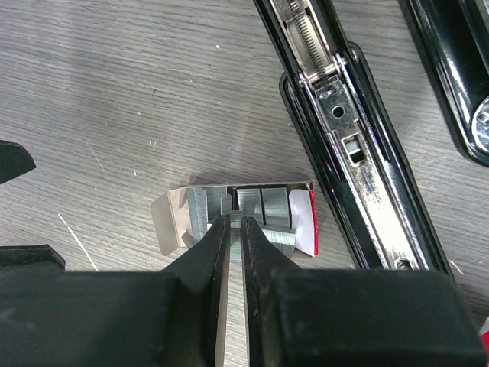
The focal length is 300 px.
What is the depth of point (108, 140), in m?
0.174
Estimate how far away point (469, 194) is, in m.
0.135
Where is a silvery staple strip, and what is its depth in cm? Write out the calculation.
Position in the image: (276, 198)
Edge pixels: (263, 209), (288, 206)
Apparent size = √((288 - 263)² + (209 - 206)²) = 25 px
Actual size ≈ 1.2 cm
Distance = focal length · actual size / apparent size = 300 · 1.2 / 25 = 14.4 cm
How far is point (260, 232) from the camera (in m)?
0.119
